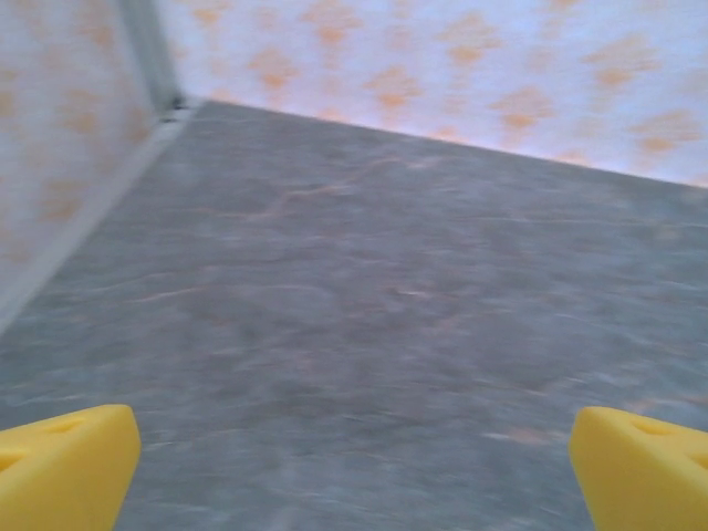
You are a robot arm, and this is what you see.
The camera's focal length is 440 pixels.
Seen from the camera, point (x=162, y=443) lies at a depth of 275 mm.
Point (x=179, y=433) sits 279 mm from the camera.
From where the picture was taken, point (x=478, y=361) is about 317 mm away.
The scene depth at point (x=694, y=162) is 456 mm.
Relative to the camera, point (x=86, y=89) sits at a depth of 444 mm.
From the viewpoint of this photo, point (x=277, y=162) is 455 mm away.
The depth of point (x=366, y=436) is 281 mm.
